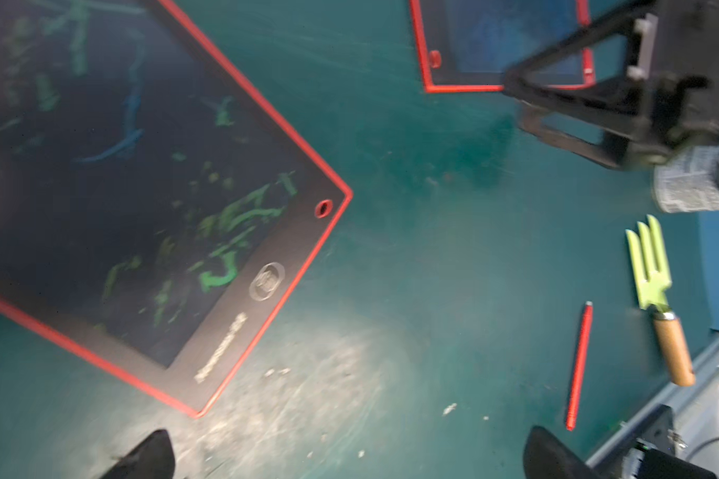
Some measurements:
<question>What left-right shift would put the TCP in line with the slim red stylus near [587, 314]? (Unit: millimetres) Count right as positive.</question>
<answer>234</answer>
<question>Is the gripper going to be short of the slim red stylus near [587, 314] even after moving 400 mm in the direction it points?</question>
<answer>no</answer>
